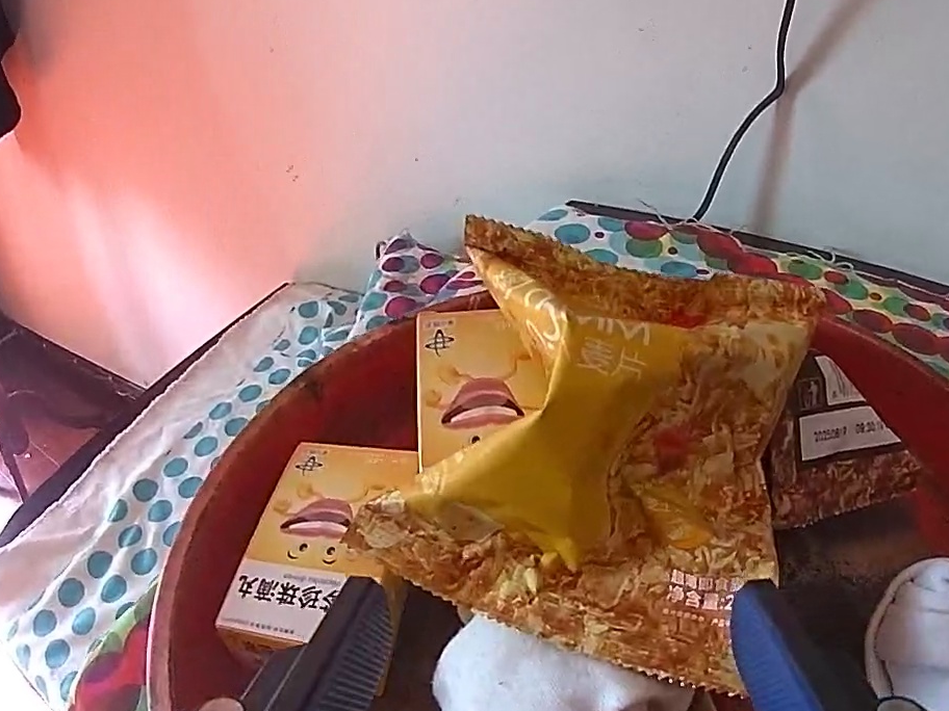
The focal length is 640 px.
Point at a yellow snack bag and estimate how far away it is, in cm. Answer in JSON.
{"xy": [607, 523], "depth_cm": 16.1}
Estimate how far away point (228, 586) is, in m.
0.193
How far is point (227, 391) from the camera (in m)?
0.556
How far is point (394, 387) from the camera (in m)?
0.282
